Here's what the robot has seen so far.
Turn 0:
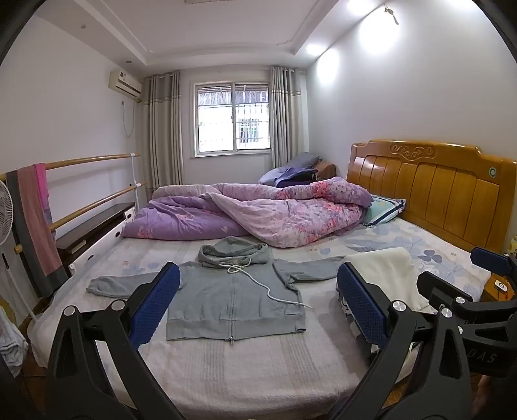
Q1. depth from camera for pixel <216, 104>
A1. About 12.4 ft.

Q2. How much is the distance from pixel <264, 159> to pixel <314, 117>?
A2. Approximately 4.5 ft.

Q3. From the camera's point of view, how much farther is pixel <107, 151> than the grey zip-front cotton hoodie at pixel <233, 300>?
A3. It's 6.9 ft deeper.

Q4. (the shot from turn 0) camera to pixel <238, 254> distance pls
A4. 1.6 ft.

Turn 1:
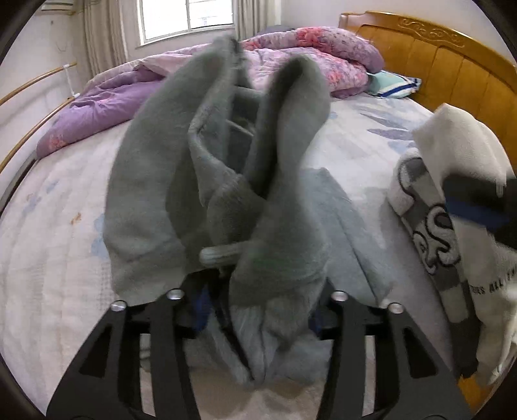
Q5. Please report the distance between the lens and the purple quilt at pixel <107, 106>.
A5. The camera is 1.7 ft from the purple quilt at pixel <107, 106>.

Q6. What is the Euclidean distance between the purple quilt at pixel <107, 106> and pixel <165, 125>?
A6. It's about 2.4 ft.

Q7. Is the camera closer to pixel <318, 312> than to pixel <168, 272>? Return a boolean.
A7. true

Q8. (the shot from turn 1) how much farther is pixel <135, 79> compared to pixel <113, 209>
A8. It's 1.7 ft farther away.

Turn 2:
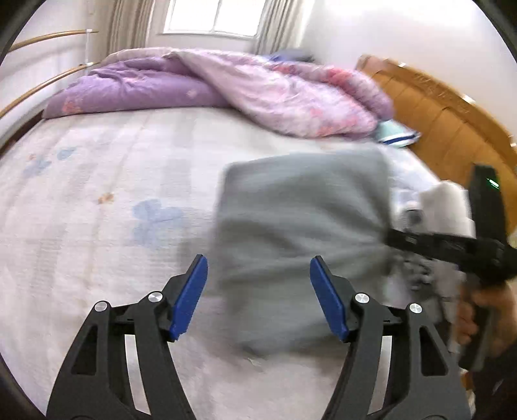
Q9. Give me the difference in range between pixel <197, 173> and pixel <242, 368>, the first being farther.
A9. 0.7 ft farther.

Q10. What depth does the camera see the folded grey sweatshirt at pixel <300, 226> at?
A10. It's 0.6 ft away.

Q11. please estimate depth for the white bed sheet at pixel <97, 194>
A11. I'd say 0.8 ft.

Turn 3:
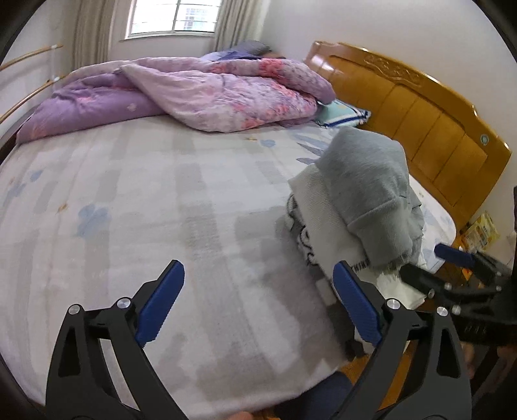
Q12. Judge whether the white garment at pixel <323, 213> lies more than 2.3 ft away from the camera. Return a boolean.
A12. false

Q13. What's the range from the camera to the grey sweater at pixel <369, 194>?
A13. The depth is 0.7 ft.

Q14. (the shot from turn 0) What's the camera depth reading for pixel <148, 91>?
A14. It's about 10.4 ft away.

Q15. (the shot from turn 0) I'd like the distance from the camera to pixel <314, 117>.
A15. About 11.9 ft.

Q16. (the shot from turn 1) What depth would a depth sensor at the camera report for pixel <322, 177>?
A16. 1.0 ft.

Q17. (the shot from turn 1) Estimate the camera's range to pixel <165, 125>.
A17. Looks like 0.4 ft.

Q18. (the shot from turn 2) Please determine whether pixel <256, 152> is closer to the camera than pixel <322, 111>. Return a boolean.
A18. true

